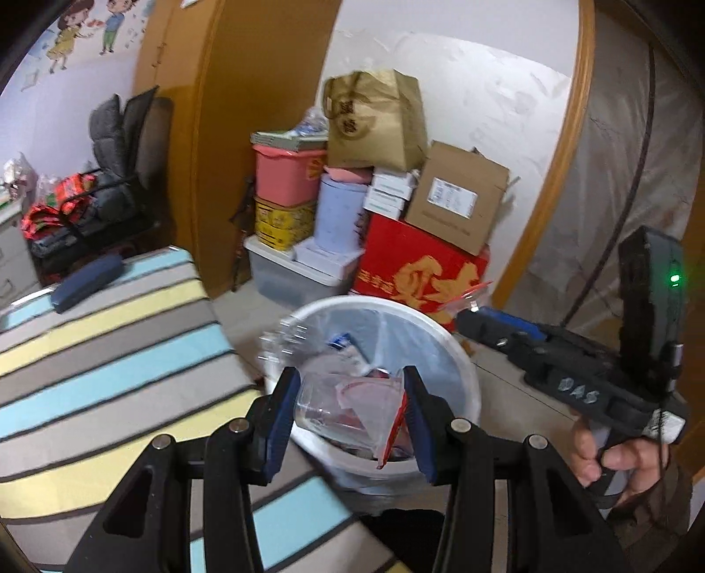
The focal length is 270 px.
Operator: Camera distance of the spot at pixel 260,95, in cm? No need to be exact.
Robot: 66 cm
Operator: Checking: how far is the spot at pixel 226,323 from the spot at pixel 272,190, in cm? No need to be exact.
Robot: 51 cm
Operator: How far is the spot at pixel 500,361 away from the spot at pixel 455,351, in cm? No need to be exact.
Robot: 96 cm
Operator: please estimate depth for the spot at pixel 500,361
Give it in cm. No need to be exact.
Robot: 108 cm
Operator: Is the spot at pixel 455,351 less than 60 cm out from the lens?
Robot: Yes
Operator: Give me the depth of the spot at pixel 561,251. Give it in cm. No need to be exact.
Robot: 86 cm
Operator: How far off is the spot at pixel 225,239 from whoever took this picture, in cm? No need to be exact.
Robot: 92 cm
